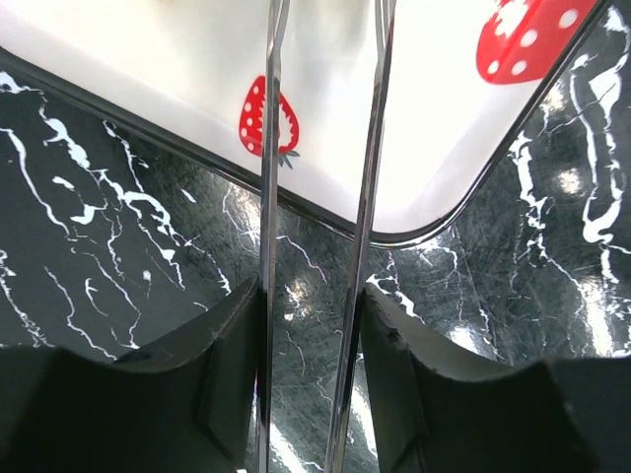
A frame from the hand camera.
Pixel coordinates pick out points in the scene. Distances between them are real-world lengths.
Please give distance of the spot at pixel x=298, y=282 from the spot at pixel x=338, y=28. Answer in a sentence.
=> It's about 13.8cm.
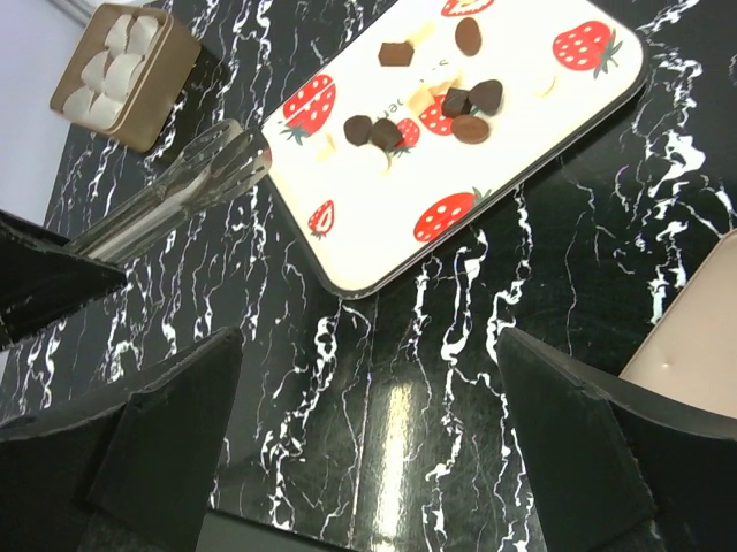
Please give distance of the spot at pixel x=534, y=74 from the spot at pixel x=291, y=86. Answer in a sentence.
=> It's about 28.8cm.
